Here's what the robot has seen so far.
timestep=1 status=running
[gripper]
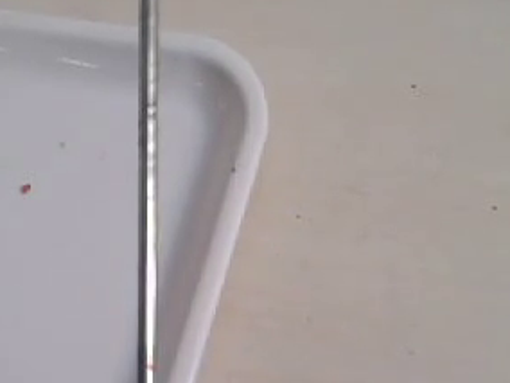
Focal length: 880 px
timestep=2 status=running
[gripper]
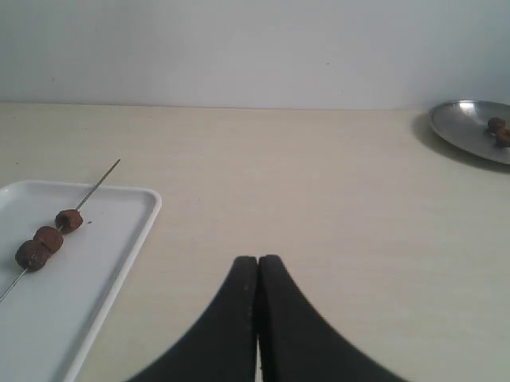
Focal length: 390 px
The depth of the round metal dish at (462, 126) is 607 millimetres.
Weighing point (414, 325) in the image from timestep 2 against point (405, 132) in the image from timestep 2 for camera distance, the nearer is point (414, 325) in the image from timestep 2.
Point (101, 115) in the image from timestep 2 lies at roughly 640 millimetres from the camera.
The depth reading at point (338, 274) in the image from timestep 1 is 243 millimetres.
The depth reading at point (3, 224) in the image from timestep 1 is 259 millimetres.
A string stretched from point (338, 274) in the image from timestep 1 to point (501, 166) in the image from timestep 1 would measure 53 millimetres.
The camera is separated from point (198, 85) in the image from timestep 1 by 272 millimetres.
